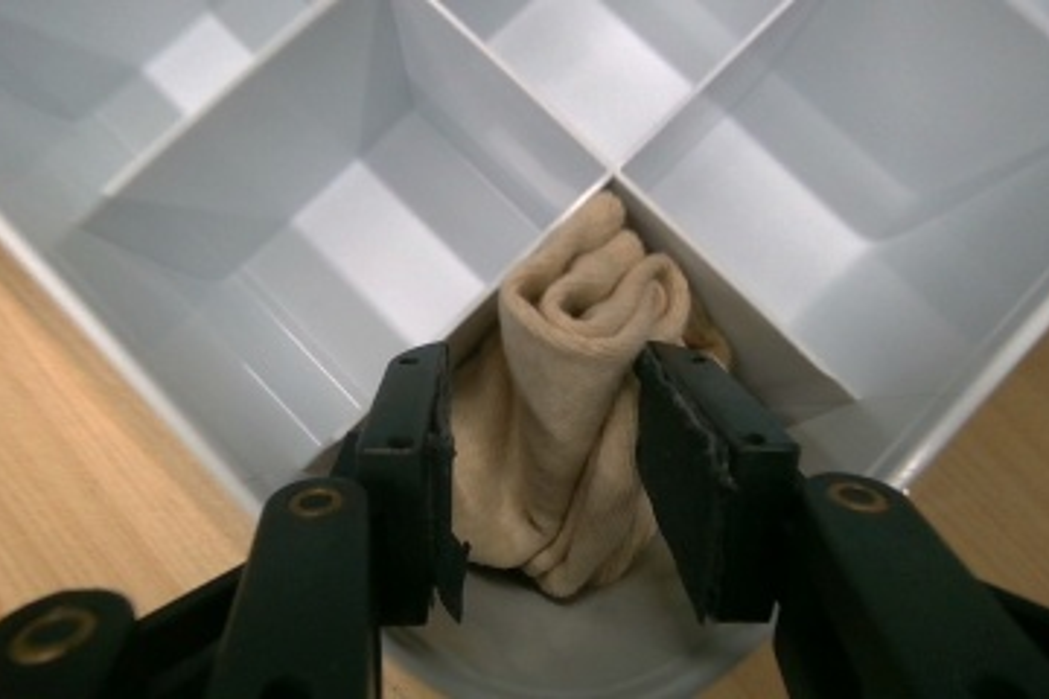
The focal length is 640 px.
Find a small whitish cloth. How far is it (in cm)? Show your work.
Location: (555, 516)
Edge pixels: (504, 567), (646, 254)
Size in pixels = √((646 − 504)² + (567 − 254)²) = 344 px
True size ≈ 6.1 cm
Depth = focal length × true size ÷ size in pixels = 640 × 6.1 ÷ 344 = 11.3 cm
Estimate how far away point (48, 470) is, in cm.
16.5
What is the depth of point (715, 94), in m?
0.134
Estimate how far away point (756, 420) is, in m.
0.071
